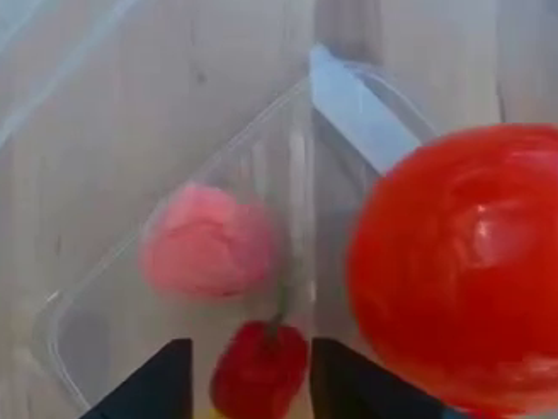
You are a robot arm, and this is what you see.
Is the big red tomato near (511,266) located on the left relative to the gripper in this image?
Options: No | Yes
No
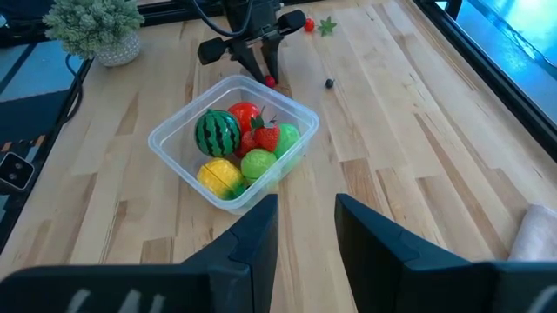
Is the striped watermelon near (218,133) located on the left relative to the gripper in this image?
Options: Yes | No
Yes
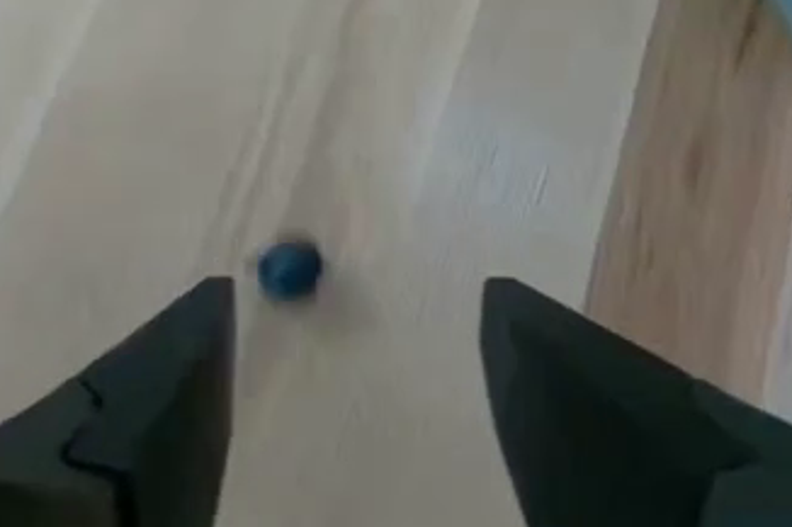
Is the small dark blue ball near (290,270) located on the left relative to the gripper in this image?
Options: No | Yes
Yes
